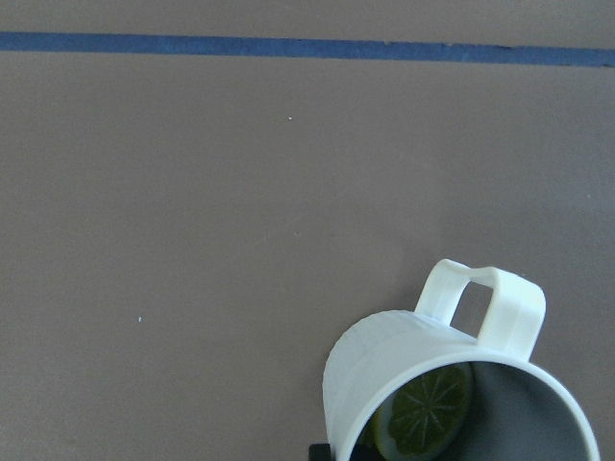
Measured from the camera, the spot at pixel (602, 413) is 237 millimetres away.
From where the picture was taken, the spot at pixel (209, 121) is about 232 millimetres away.
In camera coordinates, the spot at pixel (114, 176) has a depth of 230 millimetres.
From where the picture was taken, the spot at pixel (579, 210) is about 238 millimetres away.
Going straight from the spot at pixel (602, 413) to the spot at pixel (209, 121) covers 259 millimetres.
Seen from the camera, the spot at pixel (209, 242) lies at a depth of 231 millimetres.
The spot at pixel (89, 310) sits 228 millimetres from the camera.
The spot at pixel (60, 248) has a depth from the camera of 228 millimetres.
